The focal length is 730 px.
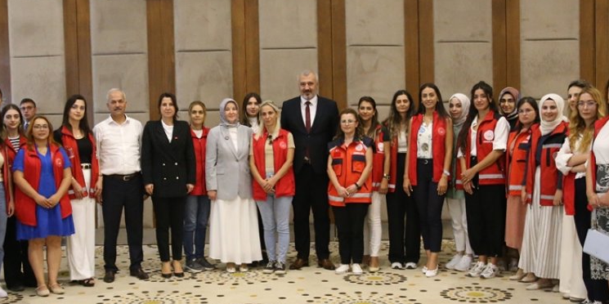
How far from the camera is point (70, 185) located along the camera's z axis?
17.6 feet

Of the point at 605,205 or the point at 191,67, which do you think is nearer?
the point at 605,205

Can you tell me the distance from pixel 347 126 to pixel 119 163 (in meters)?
1.81

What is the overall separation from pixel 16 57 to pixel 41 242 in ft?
10.8

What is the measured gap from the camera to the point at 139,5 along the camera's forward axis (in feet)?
25.8

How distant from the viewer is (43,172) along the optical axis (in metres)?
5.17

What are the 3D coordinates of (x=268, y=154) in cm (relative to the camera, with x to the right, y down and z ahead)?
(-29, 2, 590)

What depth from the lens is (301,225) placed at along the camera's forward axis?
6.17 metres

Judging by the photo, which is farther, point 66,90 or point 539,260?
point 66,90

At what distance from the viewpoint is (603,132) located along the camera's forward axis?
420 cm

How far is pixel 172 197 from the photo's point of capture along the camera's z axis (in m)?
5.79

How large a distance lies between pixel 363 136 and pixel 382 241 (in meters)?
1.67

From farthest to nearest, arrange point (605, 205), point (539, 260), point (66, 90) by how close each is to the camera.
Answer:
point (66, 90) → point (539, 260) → point (605, 205)

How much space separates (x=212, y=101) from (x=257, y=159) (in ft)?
7.22

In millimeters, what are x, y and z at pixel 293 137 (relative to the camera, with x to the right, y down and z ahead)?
(-91, -117, 6077)

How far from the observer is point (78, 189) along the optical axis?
17.7 feet

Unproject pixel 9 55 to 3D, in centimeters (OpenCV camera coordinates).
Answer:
(-321, -105, 782)

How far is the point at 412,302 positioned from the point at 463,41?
3.94 meters

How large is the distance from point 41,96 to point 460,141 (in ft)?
15.0

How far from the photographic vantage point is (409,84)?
26.2 ft

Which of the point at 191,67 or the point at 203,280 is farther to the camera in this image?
the point at 191,67

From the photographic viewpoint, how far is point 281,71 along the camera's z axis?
7951 millimetres

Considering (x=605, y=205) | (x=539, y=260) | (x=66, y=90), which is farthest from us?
(x=66, y=90)
